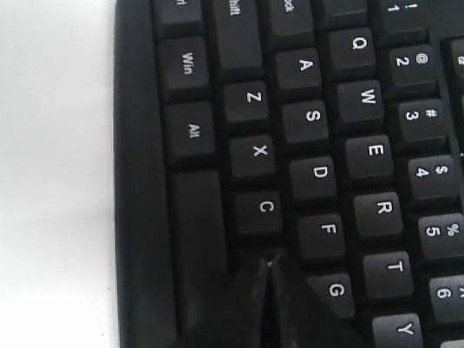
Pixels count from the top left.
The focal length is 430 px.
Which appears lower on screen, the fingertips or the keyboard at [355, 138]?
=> The fingertips.
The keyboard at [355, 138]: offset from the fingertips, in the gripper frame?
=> 1.1 inches to the right, 1.6 inches up, 1.4 inches forward.
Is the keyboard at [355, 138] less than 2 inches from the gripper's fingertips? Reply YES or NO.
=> NO.
